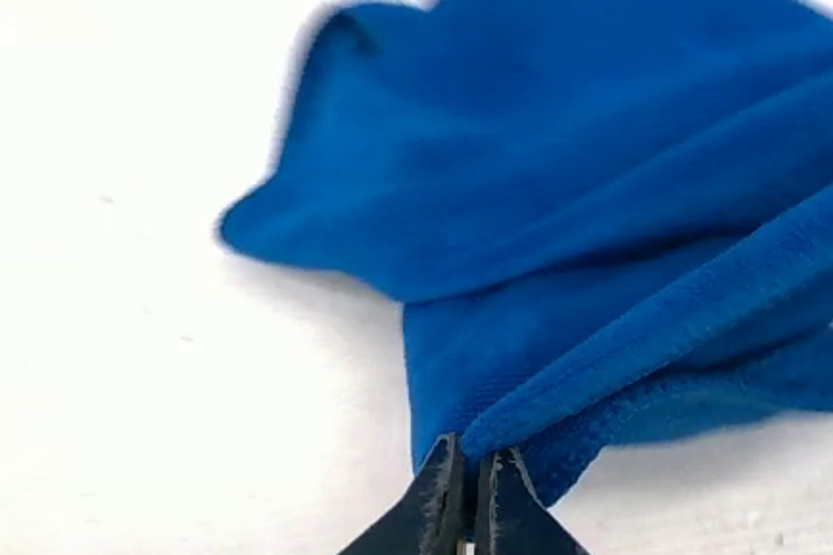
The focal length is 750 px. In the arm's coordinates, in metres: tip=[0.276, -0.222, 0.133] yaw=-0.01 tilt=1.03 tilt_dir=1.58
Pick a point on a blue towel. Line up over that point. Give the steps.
Blue towel: pixel (622, 173)
Spot straight below the gripper: (506, 461)
Error right in the image ≈ 0.040 m
Error up in the image ≈ 0.094 m
Image right, in the arm's axes = (cos(yaw), sin(yaw)) = (cos(-0.01), sin(-0.01)) = (1.000, -0.010)
Image up, in the arm's axes = (-sin(yaw), cos(yaw)) = (0.010, 1.000)
Move = error right · image right + error up · image up = 0.040 · (1.000, -0.010) + 0.094 · (0.010, 1.000) = (0.041, 0.094) m
Goal = tip + move = (0.276, -0.222) + (0.041, 0.094) = (0.317, -0.128) m
Length of the move = √(0.041² + 0.094²) = 0.103 m
Lined up already (within 0.02 m)? 0.103 ≥ 0.02, so no
